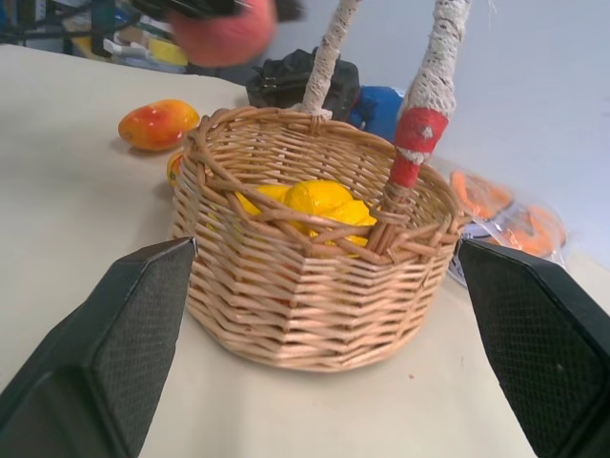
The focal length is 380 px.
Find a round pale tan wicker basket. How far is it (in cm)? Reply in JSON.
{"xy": [289, 300], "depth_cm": 19.9}
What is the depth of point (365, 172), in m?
0.36
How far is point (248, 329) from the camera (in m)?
0.21
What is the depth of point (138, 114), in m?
0.40
